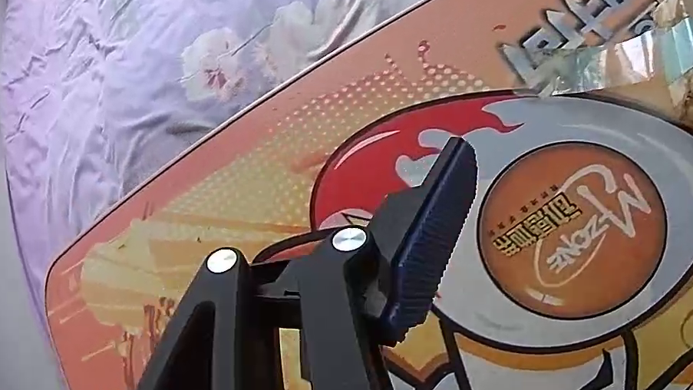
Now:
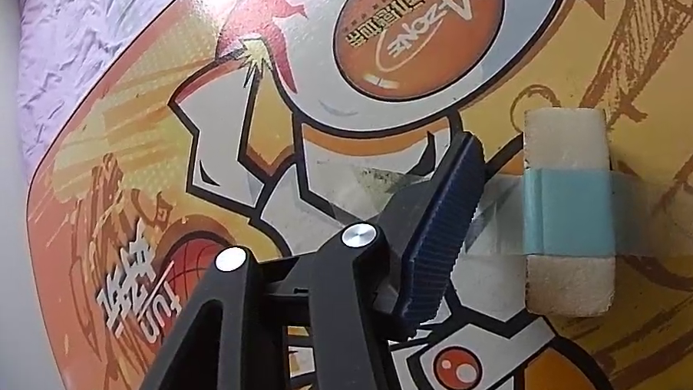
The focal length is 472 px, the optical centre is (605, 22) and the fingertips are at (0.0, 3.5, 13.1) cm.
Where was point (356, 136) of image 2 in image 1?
[523, 351]
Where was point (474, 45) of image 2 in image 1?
[641, 266]
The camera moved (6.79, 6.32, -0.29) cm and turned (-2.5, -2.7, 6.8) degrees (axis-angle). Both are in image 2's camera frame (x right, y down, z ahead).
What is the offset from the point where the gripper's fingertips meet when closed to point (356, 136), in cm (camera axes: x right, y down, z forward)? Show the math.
In image 1: (523, 351)
Lens distortion: too large to triangulate
Depth by eye ≈ 12.6 cm
Right of the camera ≈ -7.6 cm
Down from the camera ≈ 3.5 cm
From the fingertips = (right, down, depth) − fingertips = (-7.6, 3.5, 12.6) − (0.0, 3.5, 13.1) = (-7.6, 0.0, -0.5) cm
Between the fingers? no
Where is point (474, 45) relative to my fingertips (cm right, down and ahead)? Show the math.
In image 1: (641, 266)
Lens distortion: large, but it mostly cancels out here
With the camera's turn undone = (641, 266) rotated by (2.5, 2.7, -6.8) degrees = (689, 235)
Shift in x = 689 − 474 = 215 px
Pixels from centre = 689 − 605 = 84 px
Depth = (focal length × move right − pixels from centre × move ahead) / shift = (472 × 6.79 − 84 × (-0.29)) / 215 = (3204.88 − (-24.36)) / 215 = 3229.24 / 215 = 15.0 cm
Right of the camera ≈ -4.3 cm
Down from the camera ≈ 0.8 cm
From the fingertips = (right, down, depth) − fingertips = (-4.3, 0.8, 15.0) − (0.0, 3.5, 13.1) = (-4.3, -2.7, 1.9) cm
Between the fingers? no
